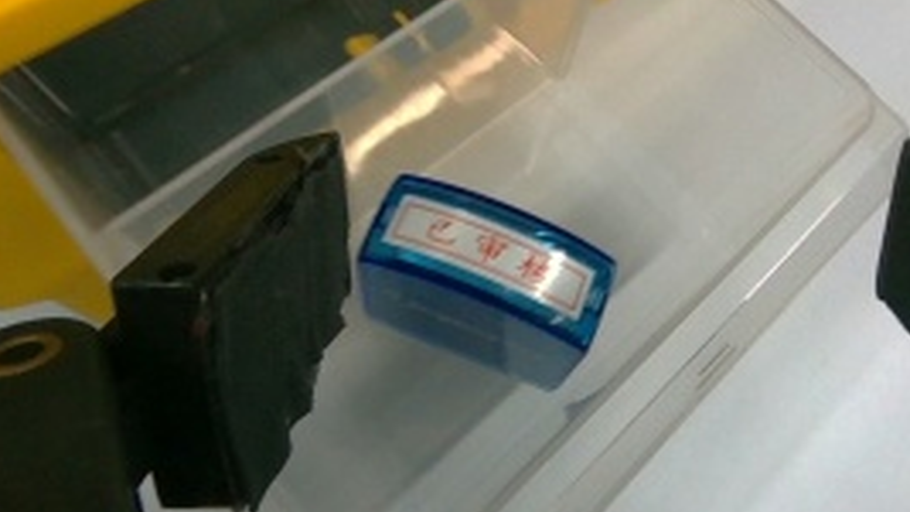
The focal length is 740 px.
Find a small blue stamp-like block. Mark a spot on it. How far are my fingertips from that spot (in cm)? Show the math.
Where the fingertips would meet: at (611, 206), depth ≈ 11.4 cm
Small blue stamp-like block: at (482, 278), depth ≈ 13.2 cm
Forward = object depth − fingertip depth = 13.2 − 11.4 = 1.8 cm
Right of the fingertips ≈ -2.1 cm
Down from the fingertips ≈ 1.4 cm
Distance = √(forward² + right² + down²) = √(1.8² + (-2.1)² + 1.4²) = 3.1 cm
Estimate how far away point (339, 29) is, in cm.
22.4
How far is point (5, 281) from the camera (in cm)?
13.1
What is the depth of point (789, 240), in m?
0.120
